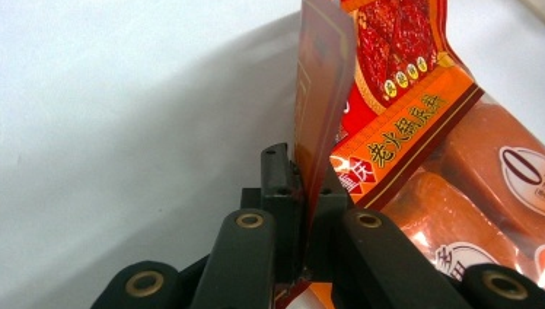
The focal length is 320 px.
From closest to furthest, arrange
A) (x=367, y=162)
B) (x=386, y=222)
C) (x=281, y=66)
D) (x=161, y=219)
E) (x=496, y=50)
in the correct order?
(x=386, y=222) < (x=161, y=219) < (x=367, y=162) < (x=281, y=66) < (x=496, y=50)

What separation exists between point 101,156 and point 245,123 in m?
0.051

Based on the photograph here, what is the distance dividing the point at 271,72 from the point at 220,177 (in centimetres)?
5.7

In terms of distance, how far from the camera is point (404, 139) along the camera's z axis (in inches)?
5.23

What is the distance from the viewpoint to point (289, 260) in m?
0.078

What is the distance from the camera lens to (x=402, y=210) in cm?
10.2

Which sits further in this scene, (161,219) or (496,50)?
(496,50)

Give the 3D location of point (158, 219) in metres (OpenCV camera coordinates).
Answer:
(-0.034, 0.019, 0.093)

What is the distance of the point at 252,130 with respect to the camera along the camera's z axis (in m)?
0.121

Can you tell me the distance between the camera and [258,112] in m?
0.126

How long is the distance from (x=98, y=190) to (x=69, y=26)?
0.066m

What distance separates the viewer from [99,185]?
0.091 metres

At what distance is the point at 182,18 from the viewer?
0.441 feet

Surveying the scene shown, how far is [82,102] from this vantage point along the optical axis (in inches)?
3.98

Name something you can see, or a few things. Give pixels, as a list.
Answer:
- bag (321, 95)

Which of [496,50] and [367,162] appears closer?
[367,162]

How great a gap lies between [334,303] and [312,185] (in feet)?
0.098

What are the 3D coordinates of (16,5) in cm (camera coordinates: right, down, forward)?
(-9.1, -5.3, 10.9)
